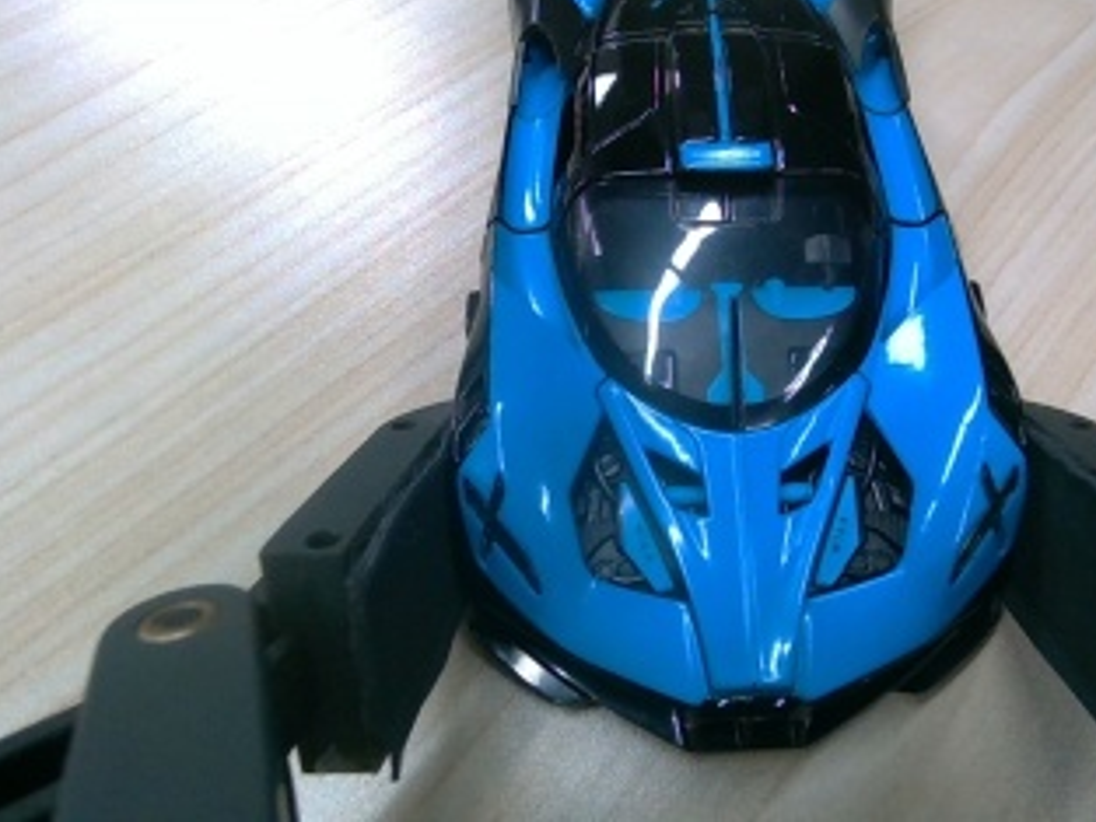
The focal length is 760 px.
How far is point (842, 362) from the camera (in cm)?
8.3
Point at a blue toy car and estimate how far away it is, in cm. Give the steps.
Pixel: (737, 435)
Endpoints: (467, 365), (1003, 365)
Span in pixels = 1003 - 467 = 536 px
Real span ≈ 6.0 cm
Depth = focal length · real span / span in pixels = 760 · 6.0 / 536 = 8.5 cm
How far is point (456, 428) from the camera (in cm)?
8.3
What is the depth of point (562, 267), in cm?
8.8
